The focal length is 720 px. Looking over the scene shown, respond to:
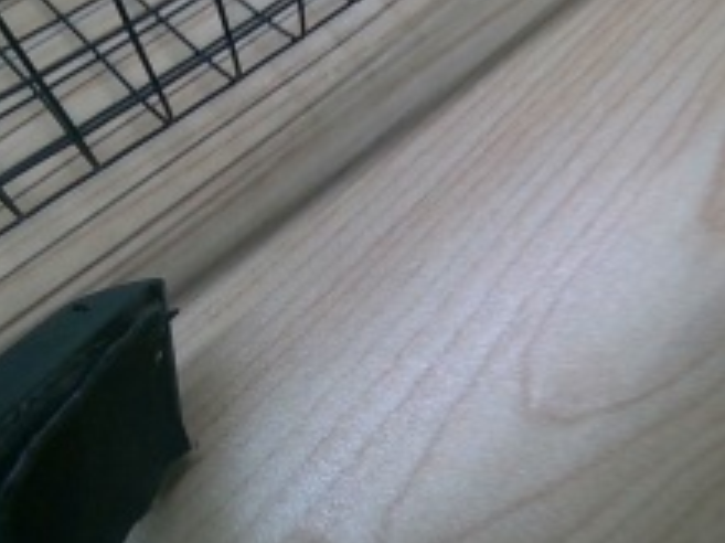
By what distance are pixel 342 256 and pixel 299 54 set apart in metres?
0.040

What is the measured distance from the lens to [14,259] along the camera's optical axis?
0.372 feet

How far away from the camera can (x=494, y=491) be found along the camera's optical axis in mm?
92

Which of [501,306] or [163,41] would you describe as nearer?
[501,306]

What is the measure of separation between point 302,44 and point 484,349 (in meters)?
0.064

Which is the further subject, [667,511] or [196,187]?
[196,187]

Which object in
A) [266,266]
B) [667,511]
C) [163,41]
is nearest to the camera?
[667,511]

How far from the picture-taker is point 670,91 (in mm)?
119

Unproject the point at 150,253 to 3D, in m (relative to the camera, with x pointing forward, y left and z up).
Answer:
(0.112, 0.032, 0.003)

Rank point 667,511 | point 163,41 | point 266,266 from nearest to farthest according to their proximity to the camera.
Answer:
1. point 667,511
2. point 266,266
3. point 163,41

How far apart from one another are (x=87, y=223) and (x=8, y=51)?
0.137ft

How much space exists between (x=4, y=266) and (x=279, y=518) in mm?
57

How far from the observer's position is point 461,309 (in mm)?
104

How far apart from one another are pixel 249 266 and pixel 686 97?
7.8cm

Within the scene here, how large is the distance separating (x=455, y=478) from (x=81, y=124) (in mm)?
84

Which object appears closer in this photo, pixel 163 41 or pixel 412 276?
pixel 412 276

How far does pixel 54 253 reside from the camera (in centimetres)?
11.3

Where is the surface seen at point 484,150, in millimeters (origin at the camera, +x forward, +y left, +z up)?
(116, -20, 20)

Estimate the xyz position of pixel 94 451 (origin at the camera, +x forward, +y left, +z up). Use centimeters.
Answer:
(6.9, 2.5, -1.7)

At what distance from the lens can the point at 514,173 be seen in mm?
114

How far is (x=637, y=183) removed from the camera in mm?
111

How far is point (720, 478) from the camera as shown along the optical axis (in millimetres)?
90

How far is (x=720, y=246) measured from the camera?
0.105 m
